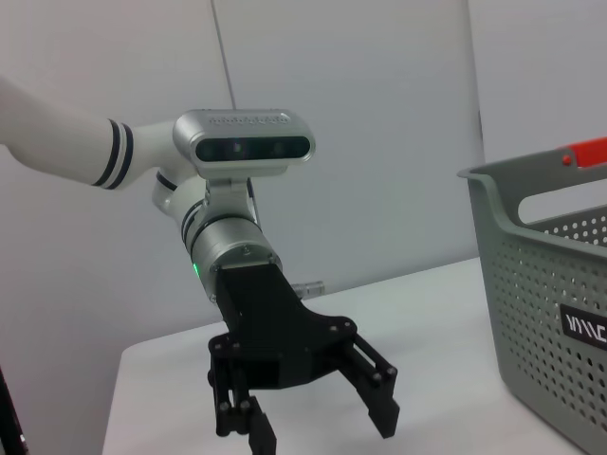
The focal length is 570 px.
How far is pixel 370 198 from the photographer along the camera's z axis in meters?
0.903

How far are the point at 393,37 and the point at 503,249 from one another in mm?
511

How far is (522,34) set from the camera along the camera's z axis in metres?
0.818

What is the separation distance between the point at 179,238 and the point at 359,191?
28.6 centimetres

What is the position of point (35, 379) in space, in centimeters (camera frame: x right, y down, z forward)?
(-41.0, 22.4, 86.7)

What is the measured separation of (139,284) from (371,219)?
1.212 feet

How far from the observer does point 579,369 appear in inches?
15.16

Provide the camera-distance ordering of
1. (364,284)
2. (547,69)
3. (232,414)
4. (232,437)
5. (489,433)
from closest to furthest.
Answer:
(232,414)
(489,433)
(232,437)
(547,69)
(364,284)

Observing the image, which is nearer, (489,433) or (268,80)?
(489,433)

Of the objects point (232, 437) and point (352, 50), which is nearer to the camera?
point (232, 437)

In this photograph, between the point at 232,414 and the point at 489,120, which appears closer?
the point at 232,414

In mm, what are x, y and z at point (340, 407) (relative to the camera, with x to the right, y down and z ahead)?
(28, 166, 542)

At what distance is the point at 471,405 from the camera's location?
0.501 metres

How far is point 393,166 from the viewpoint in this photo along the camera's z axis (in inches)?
35.41

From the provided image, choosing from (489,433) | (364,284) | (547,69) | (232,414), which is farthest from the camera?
(364,284)

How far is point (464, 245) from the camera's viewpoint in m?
0.949

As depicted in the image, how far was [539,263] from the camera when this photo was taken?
1.306 ft

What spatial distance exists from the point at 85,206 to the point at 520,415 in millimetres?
636

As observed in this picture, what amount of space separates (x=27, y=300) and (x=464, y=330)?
614 millimetres

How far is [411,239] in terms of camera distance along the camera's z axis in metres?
0.930

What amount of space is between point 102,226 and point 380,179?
1.387 feet

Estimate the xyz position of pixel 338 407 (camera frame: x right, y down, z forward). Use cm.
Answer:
(2.7, 16.7, 54.3)

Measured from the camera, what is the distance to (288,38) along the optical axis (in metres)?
0.830
